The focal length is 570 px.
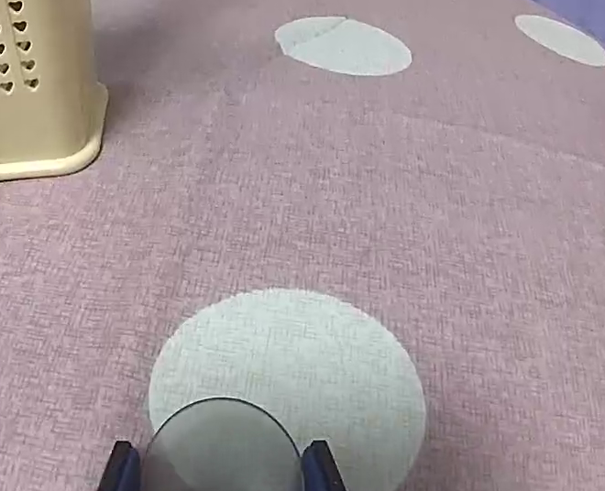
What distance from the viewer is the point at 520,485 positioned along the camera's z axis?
13.0 cm

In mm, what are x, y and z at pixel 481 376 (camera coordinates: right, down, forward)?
(52, 36, 152)

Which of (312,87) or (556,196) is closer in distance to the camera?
(556,196)

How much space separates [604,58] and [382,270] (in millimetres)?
293

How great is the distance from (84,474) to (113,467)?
2.3 centimetres

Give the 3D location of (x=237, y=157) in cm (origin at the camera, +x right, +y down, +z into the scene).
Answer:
(-2.3, -3.3, 20.7)

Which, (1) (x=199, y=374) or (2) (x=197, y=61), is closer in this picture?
(1) (x=199, y=374)

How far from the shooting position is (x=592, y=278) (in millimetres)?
186

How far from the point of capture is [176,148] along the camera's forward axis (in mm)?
207

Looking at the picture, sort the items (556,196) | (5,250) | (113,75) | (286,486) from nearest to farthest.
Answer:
1. (286,486)
2. (5,250)
3. (556,196)
4. (113,75)

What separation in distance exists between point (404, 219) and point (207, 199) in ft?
0.22

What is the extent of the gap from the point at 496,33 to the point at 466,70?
74mm

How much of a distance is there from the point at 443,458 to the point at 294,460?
4.1 centimetres

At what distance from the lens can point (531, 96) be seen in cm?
27.5

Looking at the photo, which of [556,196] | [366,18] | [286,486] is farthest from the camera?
[366,18]

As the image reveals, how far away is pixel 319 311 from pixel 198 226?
4.9 cm

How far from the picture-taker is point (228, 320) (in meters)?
0.15

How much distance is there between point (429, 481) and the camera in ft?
0.42

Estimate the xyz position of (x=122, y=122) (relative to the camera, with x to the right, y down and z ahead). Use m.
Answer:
(-0.071, -0.051, 0.217)

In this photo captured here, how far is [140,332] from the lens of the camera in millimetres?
149

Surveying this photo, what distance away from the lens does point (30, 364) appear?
13.7 cm

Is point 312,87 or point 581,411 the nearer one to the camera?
point 581,411

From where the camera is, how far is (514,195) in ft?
0.70
